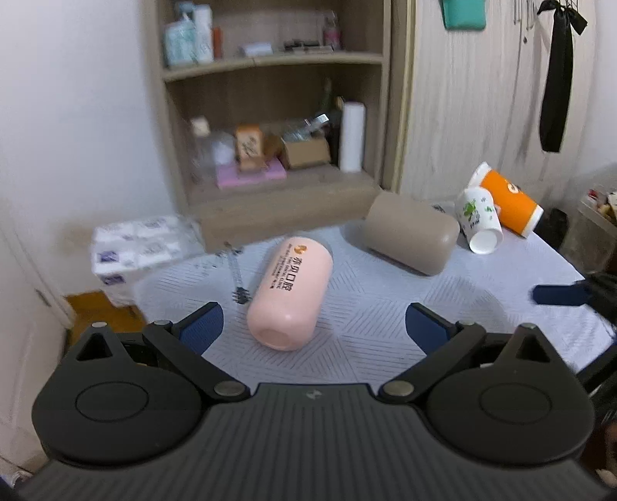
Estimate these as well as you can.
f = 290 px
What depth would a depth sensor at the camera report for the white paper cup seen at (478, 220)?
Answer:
It's about 0.348 metres away.
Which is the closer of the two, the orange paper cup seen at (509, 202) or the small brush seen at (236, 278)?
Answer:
the small brush
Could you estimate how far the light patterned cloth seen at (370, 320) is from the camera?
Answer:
Estimated at 0.285 metres.
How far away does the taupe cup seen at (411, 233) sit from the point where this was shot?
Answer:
The camera is 0.309 metres from the taupe cup seen at (411, 233).
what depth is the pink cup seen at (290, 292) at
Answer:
Somewhere near 0.238 metres.
